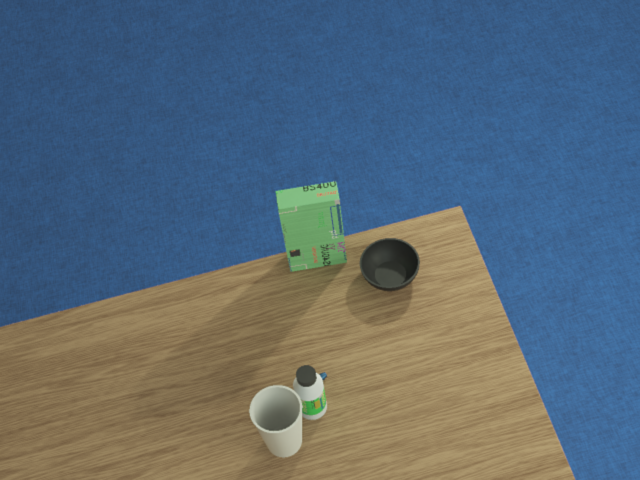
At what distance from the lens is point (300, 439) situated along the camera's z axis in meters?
1.72

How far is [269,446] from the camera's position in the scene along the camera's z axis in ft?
5.58

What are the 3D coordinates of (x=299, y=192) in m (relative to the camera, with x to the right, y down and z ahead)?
(-0.032, -0.074, 1.793)

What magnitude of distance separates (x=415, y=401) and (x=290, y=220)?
34.1cm

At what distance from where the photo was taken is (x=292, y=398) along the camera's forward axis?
1685 mm

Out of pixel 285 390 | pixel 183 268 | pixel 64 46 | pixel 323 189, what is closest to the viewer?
pixel 285 390

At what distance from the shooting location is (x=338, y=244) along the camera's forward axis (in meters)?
1.88

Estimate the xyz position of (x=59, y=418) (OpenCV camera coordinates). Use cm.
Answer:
(-40.8, 27.9, 180.1)

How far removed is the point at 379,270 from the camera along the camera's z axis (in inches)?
74.88

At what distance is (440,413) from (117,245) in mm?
1309

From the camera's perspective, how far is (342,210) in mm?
2838

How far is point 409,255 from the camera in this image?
189.4 centimetres

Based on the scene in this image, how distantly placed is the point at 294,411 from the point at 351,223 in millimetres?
1148

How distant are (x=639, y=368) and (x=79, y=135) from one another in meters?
1.55

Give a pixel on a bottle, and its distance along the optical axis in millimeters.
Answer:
[310, 392], 1697 millimeters

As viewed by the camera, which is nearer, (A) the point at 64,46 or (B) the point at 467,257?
(B) the point at 467,257

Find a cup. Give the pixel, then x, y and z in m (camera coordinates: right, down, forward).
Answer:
(278, 416), at (-0.063, 0.266, 1.735)

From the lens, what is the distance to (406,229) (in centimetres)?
195.0

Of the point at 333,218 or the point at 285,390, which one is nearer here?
the point at 285,390
